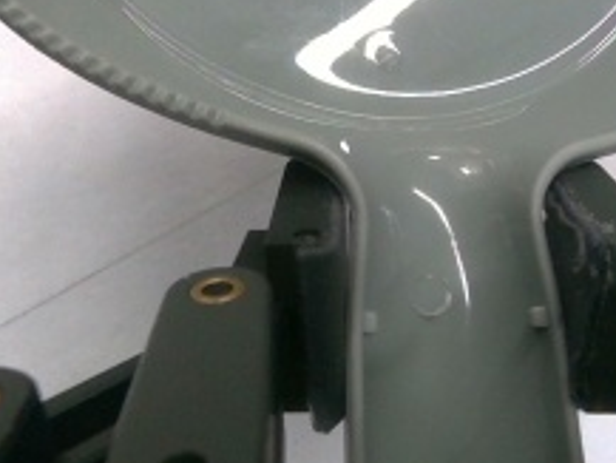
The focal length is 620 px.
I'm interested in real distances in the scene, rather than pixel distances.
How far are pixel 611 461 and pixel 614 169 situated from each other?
0.346ft

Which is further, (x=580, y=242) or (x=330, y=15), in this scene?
(x=330, y=15)

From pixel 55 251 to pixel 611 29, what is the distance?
0.551 ft

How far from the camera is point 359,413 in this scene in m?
0.082

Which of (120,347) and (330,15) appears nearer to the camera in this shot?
(330,15)

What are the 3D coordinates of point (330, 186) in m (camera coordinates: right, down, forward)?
(0.004, -0.007, 0.095)

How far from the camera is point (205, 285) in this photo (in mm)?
80

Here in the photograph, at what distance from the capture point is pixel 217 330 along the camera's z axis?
0.071m

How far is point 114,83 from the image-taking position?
0.093m

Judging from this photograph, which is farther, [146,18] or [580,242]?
[146,18]

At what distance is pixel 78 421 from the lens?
0.239 ft

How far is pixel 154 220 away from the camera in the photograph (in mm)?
207

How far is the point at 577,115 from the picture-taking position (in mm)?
103

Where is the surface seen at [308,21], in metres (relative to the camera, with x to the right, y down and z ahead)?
(0.001, -0.039, 0.118)

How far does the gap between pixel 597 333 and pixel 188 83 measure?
0.236ft

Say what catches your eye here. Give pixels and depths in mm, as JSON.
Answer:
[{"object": "grey handle", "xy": [447, 342], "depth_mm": 85}]

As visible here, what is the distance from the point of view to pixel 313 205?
0.296 feet
